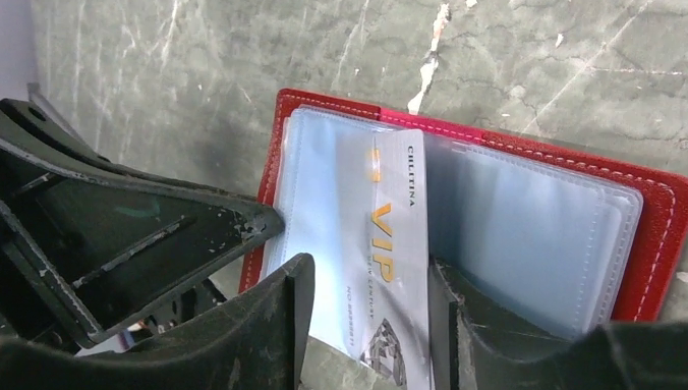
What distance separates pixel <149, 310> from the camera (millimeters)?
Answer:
~180 mm
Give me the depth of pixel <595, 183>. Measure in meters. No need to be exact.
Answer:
~0.11 m
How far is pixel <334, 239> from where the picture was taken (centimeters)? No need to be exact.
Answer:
~18 cm
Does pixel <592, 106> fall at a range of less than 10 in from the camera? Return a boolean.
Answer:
true
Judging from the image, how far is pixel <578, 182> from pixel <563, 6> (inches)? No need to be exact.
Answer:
~2 in
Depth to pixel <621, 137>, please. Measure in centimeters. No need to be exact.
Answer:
~11 cm
